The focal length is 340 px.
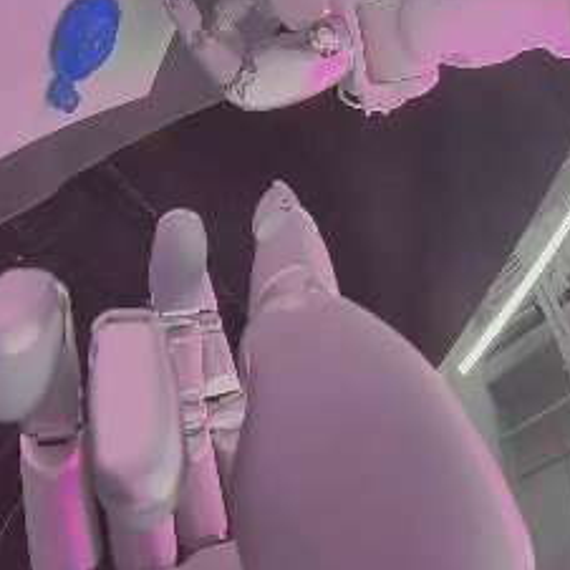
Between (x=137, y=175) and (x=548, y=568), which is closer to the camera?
(x=137, y=175)

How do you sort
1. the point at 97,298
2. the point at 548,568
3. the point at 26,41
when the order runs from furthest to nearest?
the point at 548,568 → the point at 97,298 → the point at 26,41

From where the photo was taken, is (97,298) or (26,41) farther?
(97,298)

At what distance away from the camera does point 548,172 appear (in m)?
1.037

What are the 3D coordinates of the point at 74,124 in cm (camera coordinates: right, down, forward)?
(-20.0, -12.7, 28.1)

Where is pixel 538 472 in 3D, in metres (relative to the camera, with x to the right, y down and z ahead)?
(1.830, 1.033, 1.884)

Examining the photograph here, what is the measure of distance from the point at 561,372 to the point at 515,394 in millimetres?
427

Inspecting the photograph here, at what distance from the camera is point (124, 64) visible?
0.297 meters

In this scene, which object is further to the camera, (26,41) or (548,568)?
(548,568)

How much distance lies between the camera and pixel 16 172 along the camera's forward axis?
0.777 feet

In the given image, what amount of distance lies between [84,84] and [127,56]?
0.055 metres

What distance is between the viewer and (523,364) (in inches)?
95.81

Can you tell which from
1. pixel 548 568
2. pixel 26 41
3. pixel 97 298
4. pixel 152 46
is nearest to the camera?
pixel 26 41

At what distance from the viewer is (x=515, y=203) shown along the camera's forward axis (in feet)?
3.464

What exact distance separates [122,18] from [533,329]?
10.384ft

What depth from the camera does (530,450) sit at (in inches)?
80.00

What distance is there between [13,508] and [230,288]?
67.8 cm

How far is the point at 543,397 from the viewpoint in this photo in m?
2.158

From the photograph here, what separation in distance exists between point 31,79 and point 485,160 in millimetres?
1187

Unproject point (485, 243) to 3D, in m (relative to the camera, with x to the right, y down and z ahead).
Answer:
(0.703, -0.131, 1.083)

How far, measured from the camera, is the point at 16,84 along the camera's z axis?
18.1cm

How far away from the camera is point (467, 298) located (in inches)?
44.56

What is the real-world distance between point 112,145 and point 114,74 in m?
0.102
